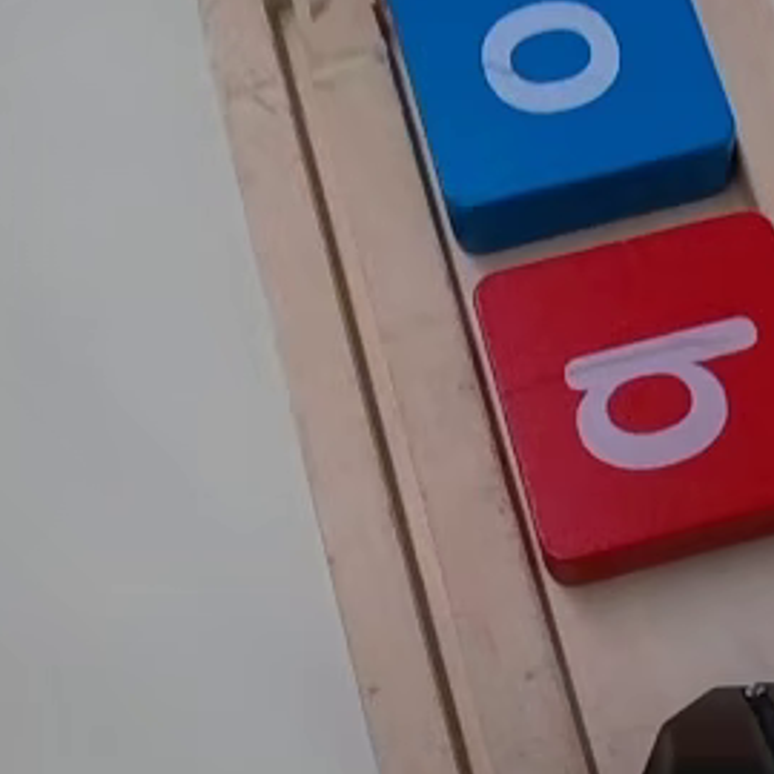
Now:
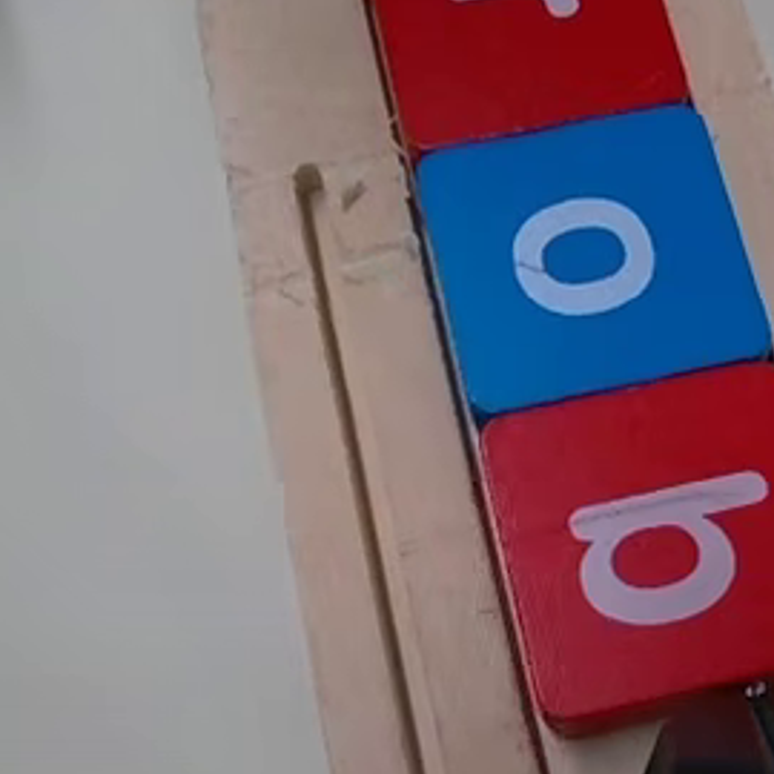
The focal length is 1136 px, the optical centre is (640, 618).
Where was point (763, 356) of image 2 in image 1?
[729, 148]
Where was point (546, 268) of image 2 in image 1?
[514, 68]
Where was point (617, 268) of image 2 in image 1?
[584, 65]
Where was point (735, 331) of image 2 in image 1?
[699, 123]
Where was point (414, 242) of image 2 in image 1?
[382, 46]
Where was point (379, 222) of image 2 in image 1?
[347, 29]
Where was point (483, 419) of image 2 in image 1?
[457, 212]
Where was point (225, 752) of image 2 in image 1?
[216, 542]
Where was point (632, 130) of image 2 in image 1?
out of view
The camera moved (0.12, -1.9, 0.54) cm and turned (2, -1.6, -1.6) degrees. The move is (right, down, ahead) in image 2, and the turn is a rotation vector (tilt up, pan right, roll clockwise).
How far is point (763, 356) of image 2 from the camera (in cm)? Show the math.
Same point in image 1: (729, 148)
Lens distortion: small
Corrected for the turn = (729, 148) rotated by (-2, 1.6, 1.6) degrees = (772, 196)
Disparity in y = 196 - 356 = -160 px
Pixels from centre = 196 - 618 = -422 px
Depth = (focal length · move down - pixels from centre · move ahead) / disparity = (1136 · (-1.9) - (-422) · 0.54) / (-160) = (-2158.4 - (-227.88)) / (-160) = -1930.52 / (-160) = 12.1 cm
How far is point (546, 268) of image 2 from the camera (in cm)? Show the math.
Same point in image 1: (514, 68)
Lens distortion: small
Corrected for the turn = (514, 68) rotated by (-2, 1.6, 1.6) degrees = (562, 115)
Disparity in y = 115 - 268 = -153 px
Pixels from centre = 115 - 618 = -503 px
Depth = (focal length · move down - pixels from centre · move ahead) / disparity = (1136 · (-1.9) - (-503) · 0.54) / (-153) = (-2158.4 - (-271.62)) / (-153) = -1886.78 / (-153) = 12.3 cm
